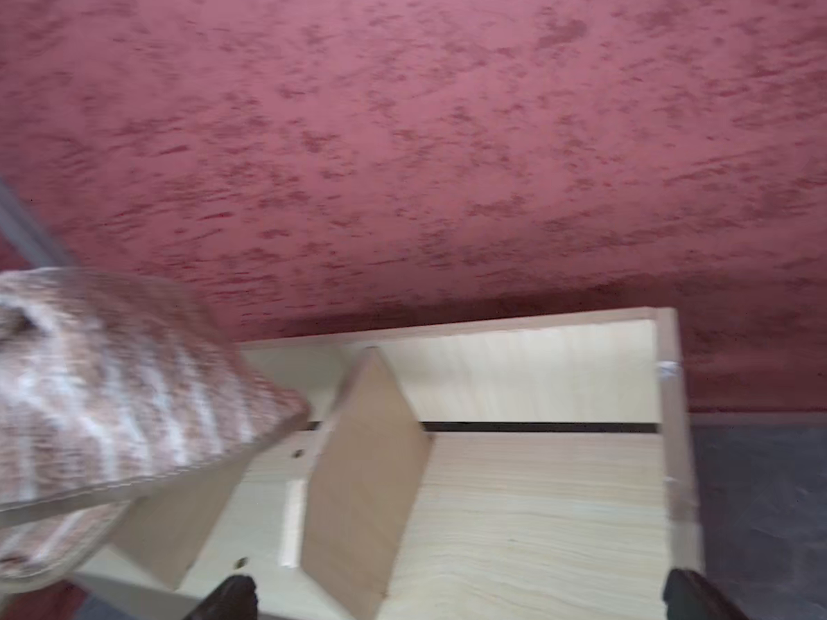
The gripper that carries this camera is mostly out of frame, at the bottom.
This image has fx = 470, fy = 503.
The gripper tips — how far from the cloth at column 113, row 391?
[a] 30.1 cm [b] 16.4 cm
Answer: b
